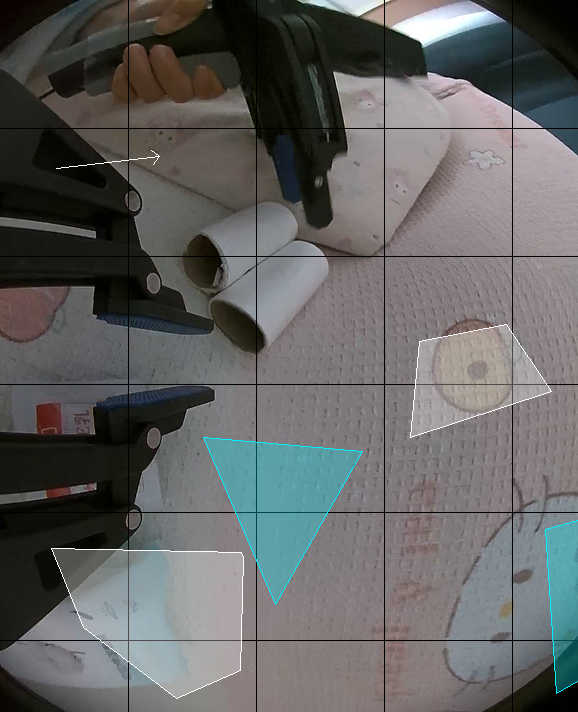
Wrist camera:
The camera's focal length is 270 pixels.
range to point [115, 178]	0.058 m
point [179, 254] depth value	0.178 m
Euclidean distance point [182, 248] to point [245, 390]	0.115 m
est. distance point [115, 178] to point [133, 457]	0.086 m
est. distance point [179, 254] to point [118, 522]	0.172 m
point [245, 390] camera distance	0.194 m
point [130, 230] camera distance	0.074 m
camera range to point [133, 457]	0.070 m
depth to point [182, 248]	0.181 m
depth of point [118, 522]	0.060 m
